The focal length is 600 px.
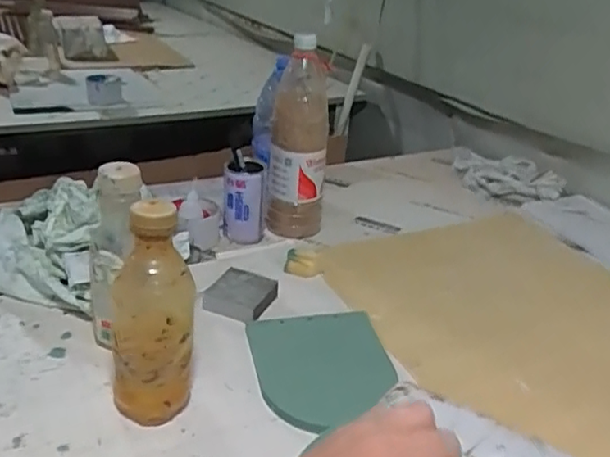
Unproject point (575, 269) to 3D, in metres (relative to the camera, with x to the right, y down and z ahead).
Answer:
(0.423, 0.063, 0.930)

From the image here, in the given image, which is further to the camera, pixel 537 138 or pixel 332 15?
pixel 332 15

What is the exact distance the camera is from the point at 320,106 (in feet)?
3.010

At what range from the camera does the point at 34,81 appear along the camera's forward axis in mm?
1598

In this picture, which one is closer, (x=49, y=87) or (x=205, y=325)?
(x=205, y=325)

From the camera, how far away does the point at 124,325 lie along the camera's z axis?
0.526 m

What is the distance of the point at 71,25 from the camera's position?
73.91 inches

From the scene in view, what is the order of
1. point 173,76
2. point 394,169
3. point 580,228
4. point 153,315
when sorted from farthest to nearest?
point 173,76 > point 394,169 > point 580,228 > point 153,315

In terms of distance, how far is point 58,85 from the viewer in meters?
1.657

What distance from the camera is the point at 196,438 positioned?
0.563 meters

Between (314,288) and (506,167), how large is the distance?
65.3 centimetres

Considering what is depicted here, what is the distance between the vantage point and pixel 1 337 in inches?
26.04

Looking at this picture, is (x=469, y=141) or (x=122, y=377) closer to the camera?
(x=122, y=377)

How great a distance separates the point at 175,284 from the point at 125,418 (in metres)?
0.153

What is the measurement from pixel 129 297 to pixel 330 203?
67.5 centimetres

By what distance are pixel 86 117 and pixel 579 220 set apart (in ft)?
3.752

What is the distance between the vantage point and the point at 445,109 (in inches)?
58.70

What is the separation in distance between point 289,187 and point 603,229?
0.576 metres

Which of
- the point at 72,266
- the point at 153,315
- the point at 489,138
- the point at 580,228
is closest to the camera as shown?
the point at 153,315

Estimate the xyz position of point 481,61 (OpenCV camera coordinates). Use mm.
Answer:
(409, -386, 1378)

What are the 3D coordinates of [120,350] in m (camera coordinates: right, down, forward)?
(-0.165, 0.110, 0.535)

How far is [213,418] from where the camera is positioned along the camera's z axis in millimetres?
591

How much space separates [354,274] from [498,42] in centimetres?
79.2
